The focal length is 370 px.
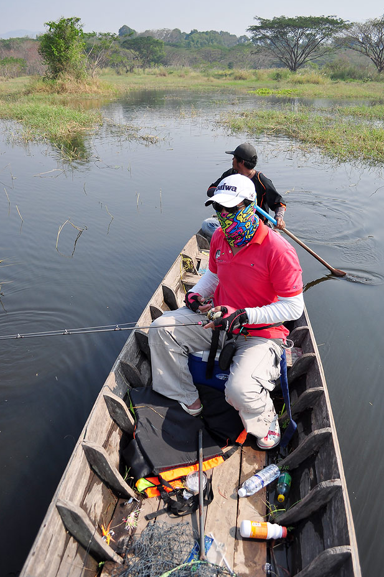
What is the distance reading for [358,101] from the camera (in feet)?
89.9

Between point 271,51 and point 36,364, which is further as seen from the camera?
point 271,51

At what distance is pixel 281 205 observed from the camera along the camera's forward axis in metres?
5.91

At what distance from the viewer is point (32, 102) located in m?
21.1

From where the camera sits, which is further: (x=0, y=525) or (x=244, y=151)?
(x=244, y=151)

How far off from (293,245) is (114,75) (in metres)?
50.1

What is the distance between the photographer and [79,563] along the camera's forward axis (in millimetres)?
2404

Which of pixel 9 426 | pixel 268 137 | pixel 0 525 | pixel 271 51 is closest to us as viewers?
pixel 0 525

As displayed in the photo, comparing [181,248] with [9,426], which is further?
[181,248]

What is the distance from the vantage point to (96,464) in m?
2.77

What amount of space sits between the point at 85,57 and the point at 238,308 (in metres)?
33.3

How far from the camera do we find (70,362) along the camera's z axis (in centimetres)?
535

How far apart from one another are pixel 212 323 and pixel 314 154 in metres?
13.7

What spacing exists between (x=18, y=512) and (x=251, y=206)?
3.56 metres

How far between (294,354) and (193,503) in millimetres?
2039

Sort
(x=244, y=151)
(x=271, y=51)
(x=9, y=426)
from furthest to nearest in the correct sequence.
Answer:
(x=271, y=51) > (x=244, y=151) > (x=9, y=426)

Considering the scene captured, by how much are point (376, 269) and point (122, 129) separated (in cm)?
1455

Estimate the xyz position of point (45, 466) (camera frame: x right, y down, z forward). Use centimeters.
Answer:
(-156, 189, 396)

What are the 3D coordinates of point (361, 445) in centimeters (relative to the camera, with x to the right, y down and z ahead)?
(192, 177, 414)

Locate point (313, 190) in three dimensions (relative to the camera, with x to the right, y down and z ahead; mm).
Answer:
(3816, -3063, 11513)

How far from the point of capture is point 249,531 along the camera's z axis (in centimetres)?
264

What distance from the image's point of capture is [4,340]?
5721 millimetres

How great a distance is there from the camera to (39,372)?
5.15 m
